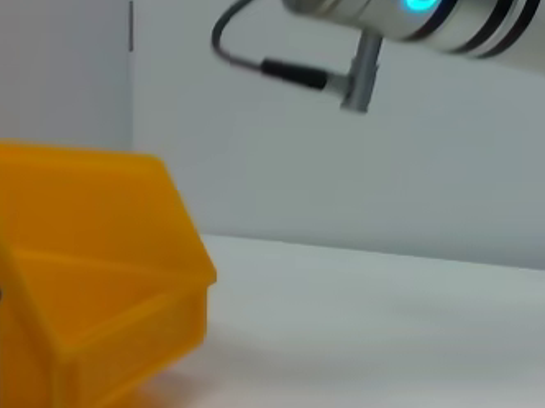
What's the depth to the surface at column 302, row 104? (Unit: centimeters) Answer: Around 83.2 cm.
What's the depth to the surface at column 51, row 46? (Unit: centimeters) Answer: Around 75.6 cm.
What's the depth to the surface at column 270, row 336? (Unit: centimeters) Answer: Around 61.1 cm.
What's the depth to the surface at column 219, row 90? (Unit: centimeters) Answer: Around 85.4 cm.
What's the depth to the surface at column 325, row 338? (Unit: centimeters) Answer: Around 60.9 cm.
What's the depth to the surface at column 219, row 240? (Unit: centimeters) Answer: Around 85.3 cm.
